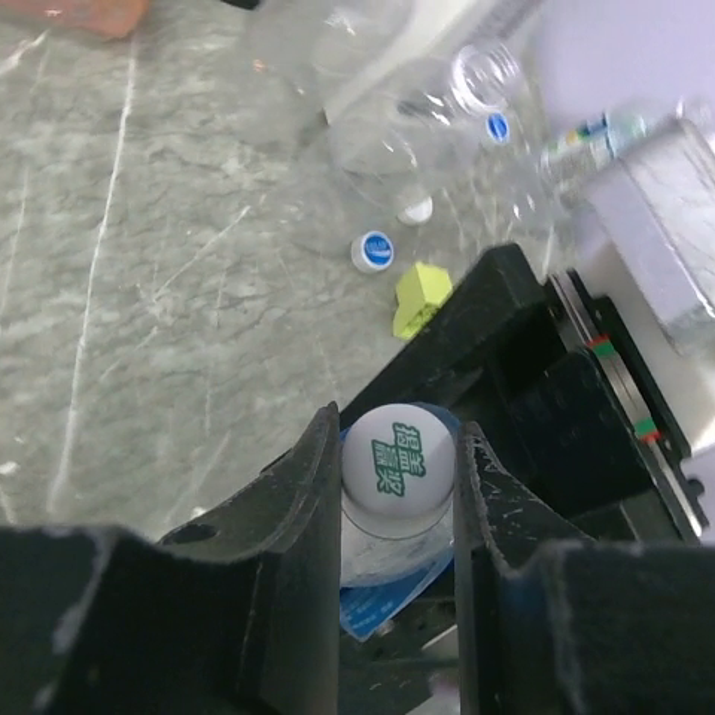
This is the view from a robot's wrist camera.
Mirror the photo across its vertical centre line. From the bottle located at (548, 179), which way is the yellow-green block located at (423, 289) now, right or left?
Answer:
right
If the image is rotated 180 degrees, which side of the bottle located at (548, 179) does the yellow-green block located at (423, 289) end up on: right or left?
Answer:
right
